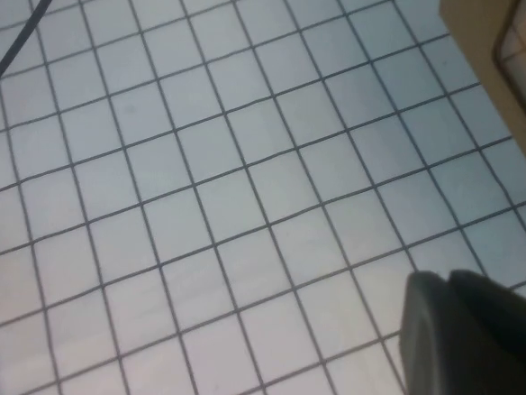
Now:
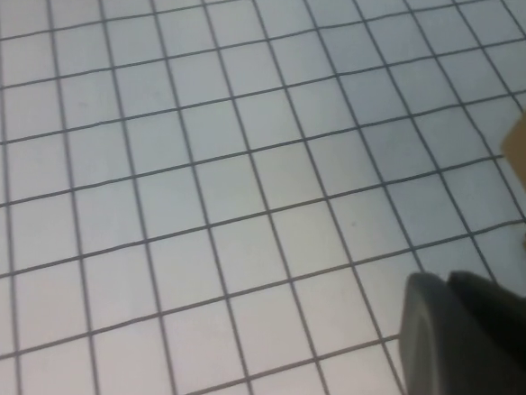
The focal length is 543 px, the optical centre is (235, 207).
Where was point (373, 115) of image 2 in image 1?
out of view
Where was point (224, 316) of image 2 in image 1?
[342, 144]
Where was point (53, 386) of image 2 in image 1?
[218, 206]
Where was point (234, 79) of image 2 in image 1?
out of view
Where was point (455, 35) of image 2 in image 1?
out of view
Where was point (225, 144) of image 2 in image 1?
[319, 11]
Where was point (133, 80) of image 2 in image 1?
out of view
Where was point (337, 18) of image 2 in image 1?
out of view
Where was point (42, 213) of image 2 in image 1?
[178, 84]
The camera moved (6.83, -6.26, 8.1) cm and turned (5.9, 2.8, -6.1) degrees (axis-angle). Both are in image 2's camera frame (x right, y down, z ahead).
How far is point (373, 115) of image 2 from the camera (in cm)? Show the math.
Match in image 1: out of view, so can't triangulate
Depth by eye: about 40.5 cm
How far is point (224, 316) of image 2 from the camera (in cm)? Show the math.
Match in image 1: (342, 144)
Lens distortion: small
With the camera's turn undone = (342, 144) rotated by (-5.9, -2.8, 6.1) degrees = (317, 211)
Shift in y = 211 - 316 = -105 px
Pixels from centre = 211 - 207 = 4 px
Depth = (focal length * move down - pixels from centre * move ahead) / shift = (543 * (-6.26) - 4 * 8.1) / (-105) = (-3399.18 - 32.4) / (-105) = -3431.58 / (-105) = 32.7 cm
